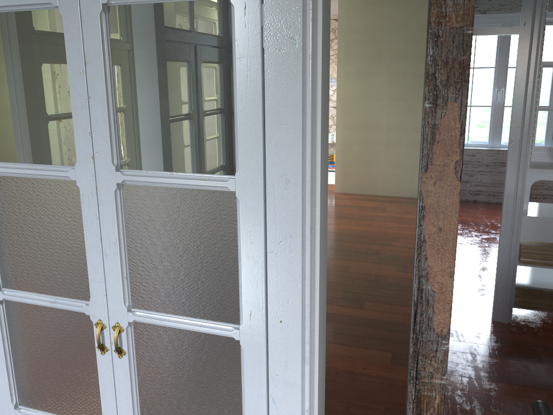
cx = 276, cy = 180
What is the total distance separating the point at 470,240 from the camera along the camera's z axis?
5.49m

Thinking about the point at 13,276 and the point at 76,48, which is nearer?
the point at 76,48

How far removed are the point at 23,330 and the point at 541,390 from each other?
287 cm

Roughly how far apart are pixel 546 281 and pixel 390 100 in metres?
4.10

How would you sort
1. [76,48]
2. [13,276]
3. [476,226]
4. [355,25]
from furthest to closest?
[355,25] → [476,226] → [13,276] → [76,48]

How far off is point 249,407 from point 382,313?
2.66m

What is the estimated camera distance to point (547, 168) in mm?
3421

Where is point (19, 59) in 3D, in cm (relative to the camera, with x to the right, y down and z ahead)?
(-75, -35, 139)

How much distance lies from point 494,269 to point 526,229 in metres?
1.30

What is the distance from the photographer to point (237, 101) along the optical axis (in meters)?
1.19

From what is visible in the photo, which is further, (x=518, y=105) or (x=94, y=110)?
(x=518, y=105)

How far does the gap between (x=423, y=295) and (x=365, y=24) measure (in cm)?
683

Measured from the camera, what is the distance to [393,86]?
7184 mm

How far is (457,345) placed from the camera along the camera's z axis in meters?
3.39

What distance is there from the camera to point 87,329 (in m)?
1.53

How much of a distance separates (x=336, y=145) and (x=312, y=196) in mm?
6514

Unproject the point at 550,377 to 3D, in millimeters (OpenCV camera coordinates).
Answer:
(1725, 1239, 3015)

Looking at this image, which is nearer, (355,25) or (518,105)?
(518,105)

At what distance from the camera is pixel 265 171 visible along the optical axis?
3.94 ft

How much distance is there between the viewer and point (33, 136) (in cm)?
143

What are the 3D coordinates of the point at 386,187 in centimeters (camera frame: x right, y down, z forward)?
(174, 10, 753)

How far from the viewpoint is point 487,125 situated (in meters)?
7.03

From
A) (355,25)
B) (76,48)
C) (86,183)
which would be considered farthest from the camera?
(355,25)
